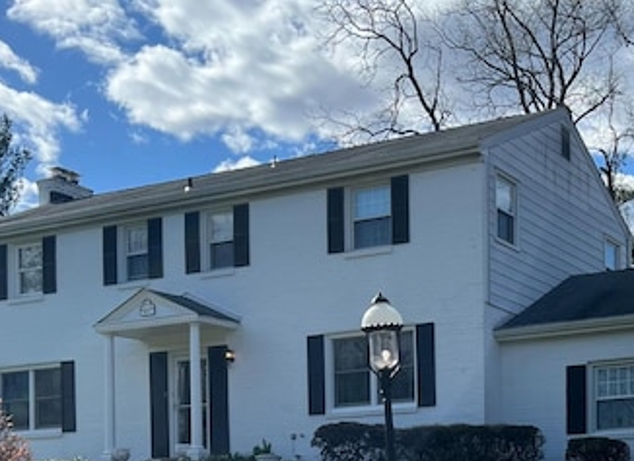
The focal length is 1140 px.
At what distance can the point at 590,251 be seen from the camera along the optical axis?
2452cm

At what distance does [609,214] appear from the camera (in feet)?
85.0

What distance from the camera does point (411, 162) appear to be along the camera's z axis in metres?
20.2

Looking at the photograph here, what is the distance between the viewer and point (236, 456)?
840 inches

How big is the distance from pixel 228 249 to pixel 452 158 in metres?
5.19

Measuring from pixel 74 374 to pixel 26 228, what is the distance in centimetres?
342

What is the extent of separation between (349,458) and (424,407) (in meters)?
1.59

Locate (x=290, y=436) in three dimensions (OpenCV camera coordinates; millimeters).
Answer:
(-477, 3795, 21030)

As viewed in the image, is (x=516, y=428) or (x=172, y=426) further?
(x=172, y=426)

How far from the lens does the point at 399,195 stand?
20.5m

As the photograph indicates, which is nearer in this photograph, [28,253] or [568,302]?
[568,302]

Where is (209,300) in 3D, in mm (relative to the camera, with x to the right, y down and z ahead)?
(-2090, 1370, 22523)

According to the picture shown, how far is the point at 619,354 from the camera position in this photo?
1876 cm

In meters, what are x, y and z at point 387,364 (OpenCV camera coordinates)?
(0.61, 1.16, 9.83)

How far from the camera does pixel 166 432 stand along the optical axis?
22.6 metres

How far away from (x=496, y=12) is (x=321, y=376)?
63.9 ft

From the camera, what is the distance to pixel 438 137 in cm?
2238

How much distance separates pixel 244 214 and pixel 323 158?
8.45ft

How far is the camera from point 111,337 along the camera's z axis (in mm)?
22660

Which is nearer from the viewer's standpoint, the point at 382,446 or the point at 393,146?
the point at 382,446

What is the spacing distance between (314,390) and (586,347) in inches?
198
